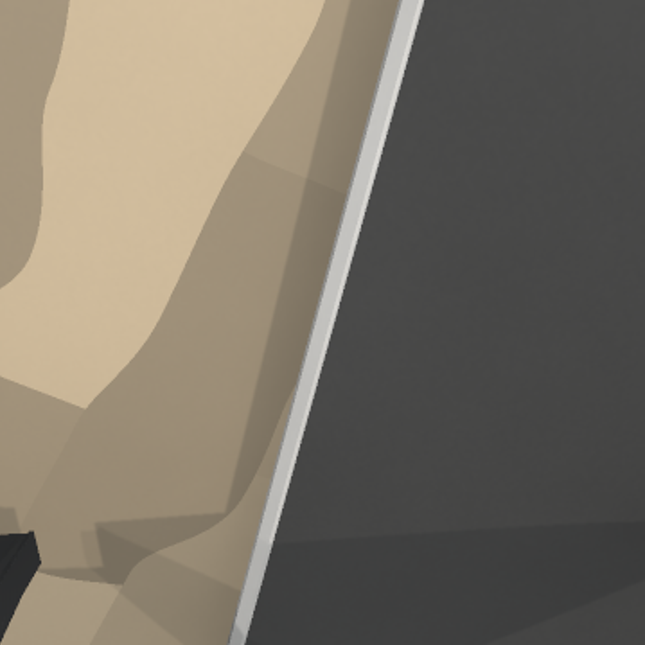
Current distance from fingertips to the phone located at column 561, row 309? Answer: Looks like 0.041m.
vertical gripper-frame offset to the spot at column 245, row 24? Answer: Approximately 0.065m up.
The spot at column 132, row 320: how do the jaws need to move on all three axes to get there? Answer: 0.029m to the left, 0.030m up and 0.007m forward to reach the spot at column 132, row 320.
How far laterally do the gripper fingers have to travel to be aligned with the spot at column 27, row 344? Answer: Close to 0.042m to the left.
